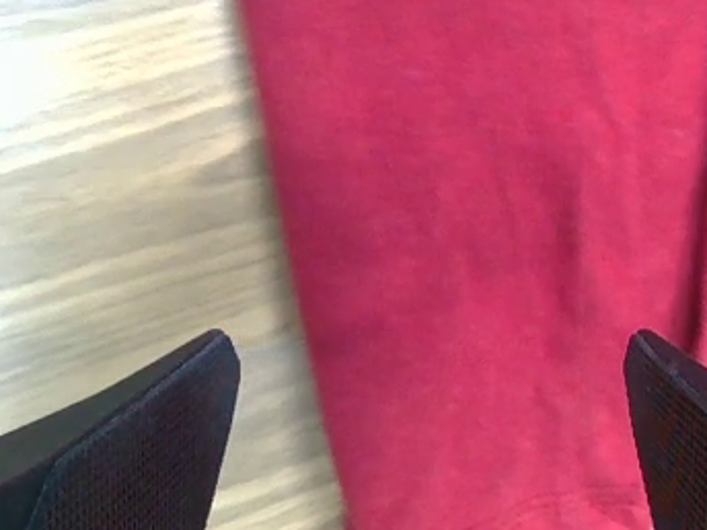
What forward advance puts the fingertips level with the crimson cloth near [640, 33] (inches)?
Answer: 4.0 inches.
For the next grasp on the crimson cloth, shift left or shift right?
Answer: Right.
